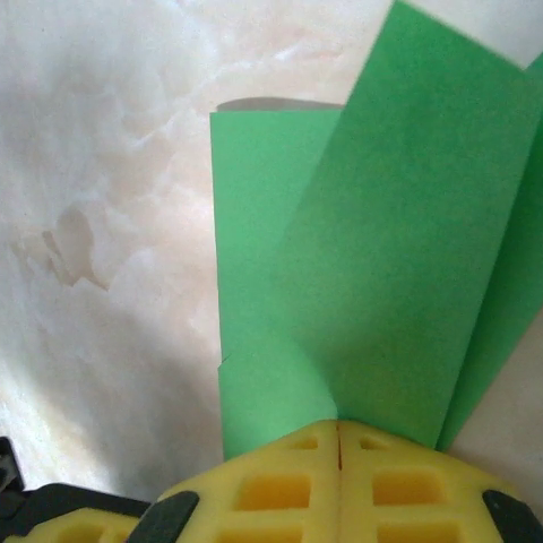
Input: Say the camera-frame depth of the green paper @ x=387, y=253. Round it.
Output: 7 cm
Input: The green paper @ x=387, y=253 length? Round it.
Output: 7 cm
